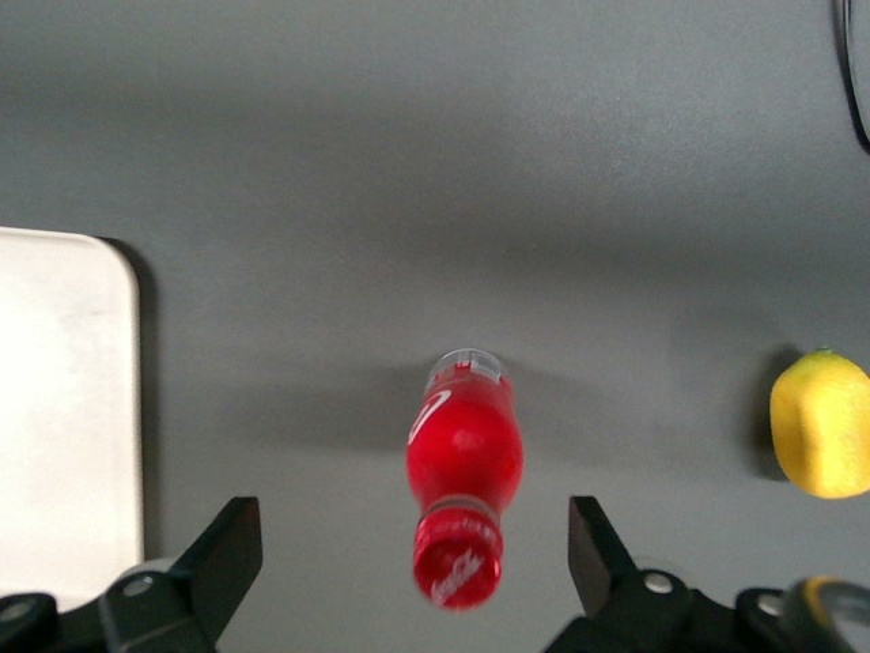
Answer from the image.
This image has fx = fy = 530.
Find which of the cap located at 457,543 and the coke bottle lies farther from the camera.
The coke bottle
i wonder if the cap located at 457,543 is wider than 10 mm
Yes
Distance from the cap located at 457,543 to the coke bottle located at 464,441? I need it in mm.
54 mm
